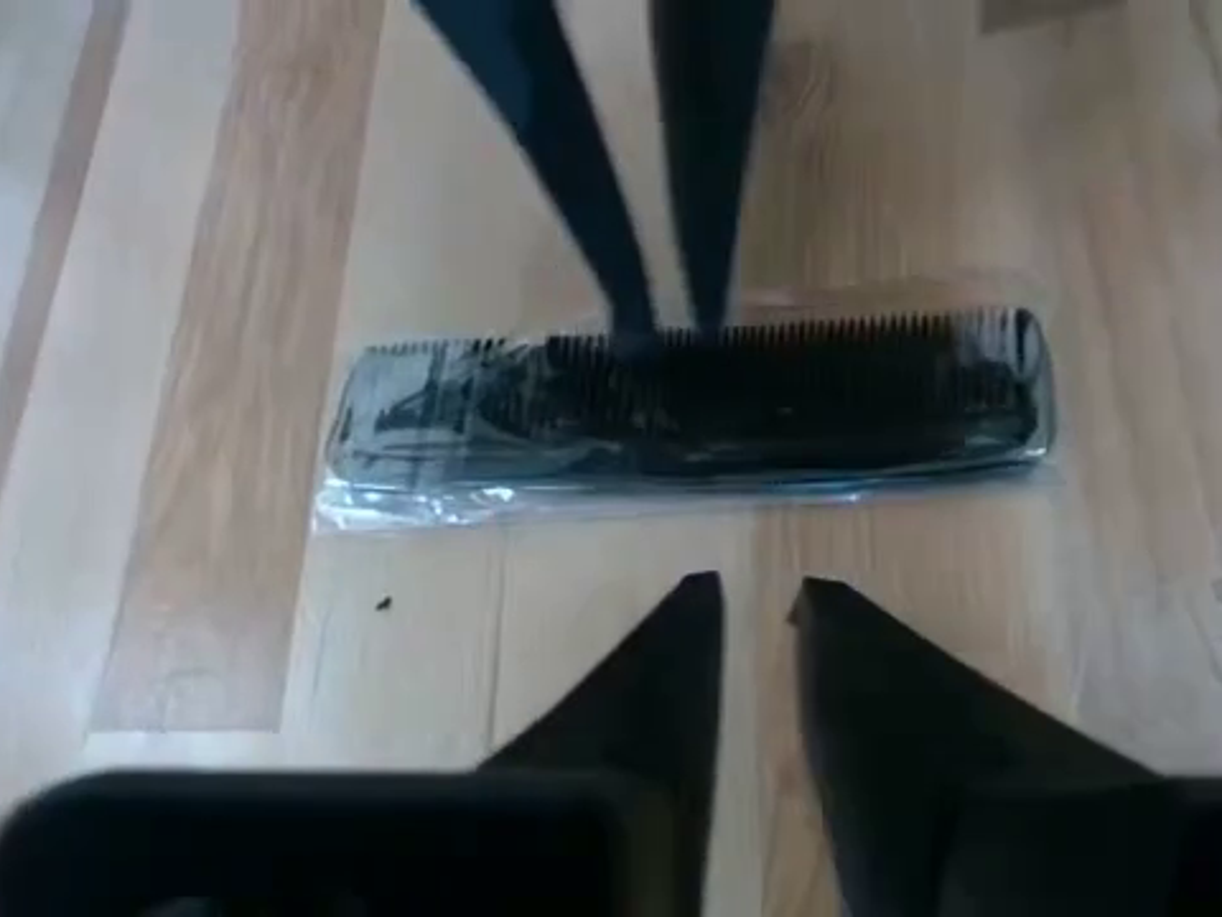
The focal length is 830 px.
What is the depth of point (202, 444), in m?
0.17
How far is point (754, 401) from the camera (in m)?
0.14
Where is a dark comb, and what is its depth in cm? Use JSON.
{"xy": [841, 403], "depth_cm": 13.0}
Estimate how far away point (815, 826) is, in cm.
11.4
